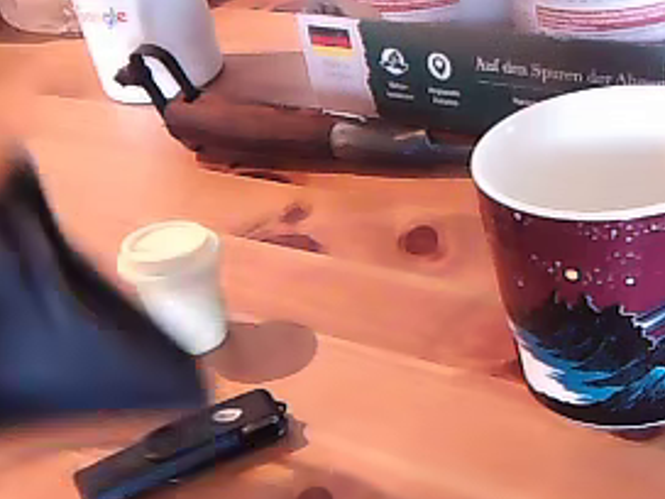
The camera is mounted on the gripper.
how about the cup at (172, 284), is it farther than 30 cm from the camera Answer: yep
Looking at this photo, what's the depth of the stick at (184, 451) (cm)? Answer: 36.4 cm, roughly.
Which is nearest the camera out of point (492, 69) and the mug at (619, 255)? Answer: Pretty sure it's the mug at (619, 255).
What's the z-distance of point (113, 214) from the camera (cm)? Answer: About 54.9 cm.
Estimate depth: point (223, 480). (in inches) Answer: Point (223, 480) sits about 14.3 in away.
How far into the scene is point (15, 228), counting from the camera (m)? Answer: It's 0.302 m away.
